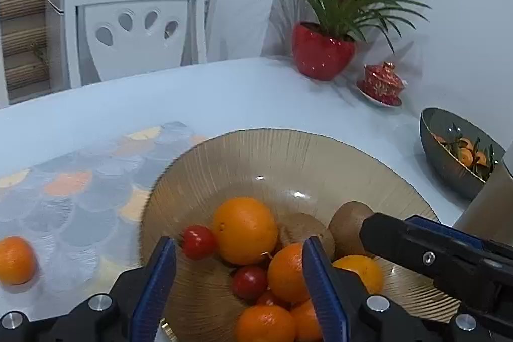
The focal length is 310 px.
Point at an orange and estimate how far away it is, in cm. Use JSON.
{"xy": [243, 227], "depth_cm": 24.2}
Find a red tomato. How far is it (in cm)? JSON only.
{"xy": [199, 245], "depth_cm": 24.1}
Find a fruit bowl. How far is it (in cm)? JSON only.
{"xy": [291, 170], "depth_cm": 32.6}
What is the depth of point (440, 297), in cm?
21.1
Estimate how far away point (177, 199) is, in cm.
25.5
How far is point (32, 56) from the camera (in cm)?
132.5
